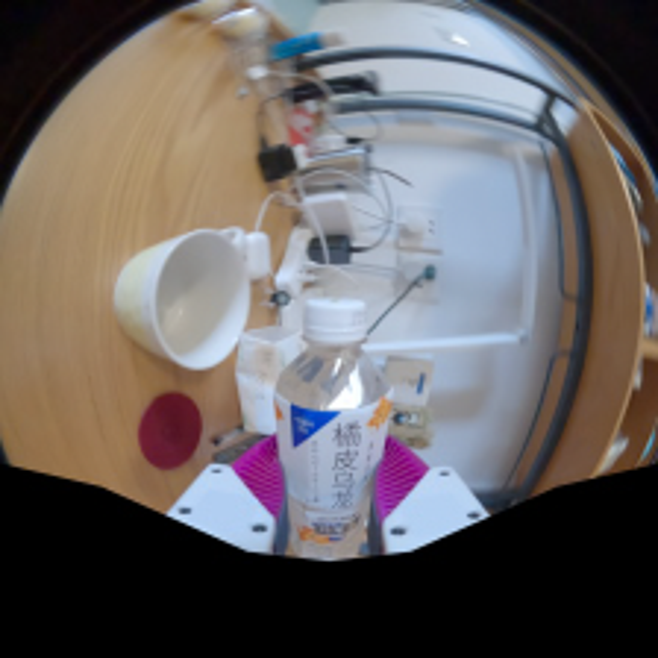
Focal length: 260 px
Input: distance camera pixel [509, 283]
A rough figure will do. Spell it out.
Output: Fifteen inches.
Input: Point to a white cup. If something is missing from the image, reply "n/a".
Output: [183, 298]
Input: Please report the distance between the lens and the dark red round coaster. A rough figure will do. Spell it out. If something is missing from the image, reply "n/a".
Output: Eight inches.
